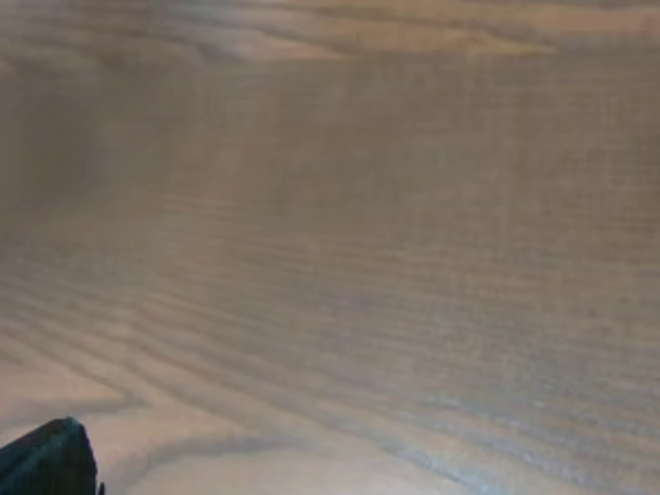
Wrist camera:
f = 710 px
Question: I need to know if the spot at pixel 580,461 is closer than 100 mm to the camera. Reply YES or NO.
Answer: NO

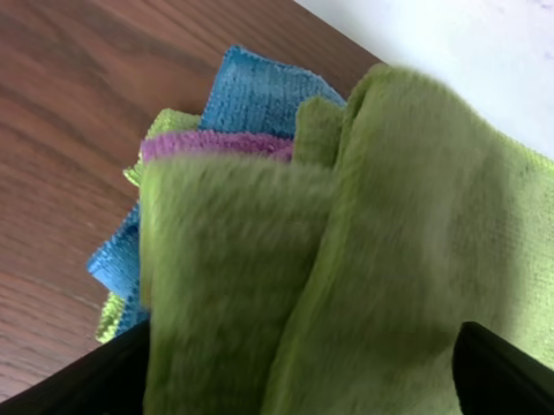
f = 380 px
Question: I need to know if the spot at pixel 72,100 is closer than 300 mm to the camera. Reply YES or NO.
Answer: YES

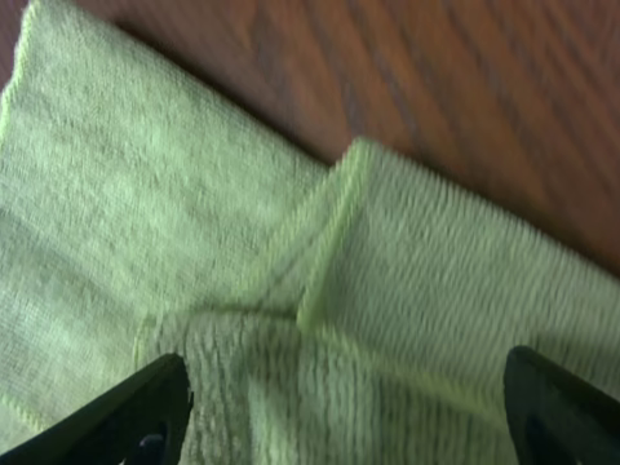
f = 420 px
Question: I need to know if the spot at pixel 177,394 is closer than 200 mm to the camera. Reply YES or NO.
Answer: YES

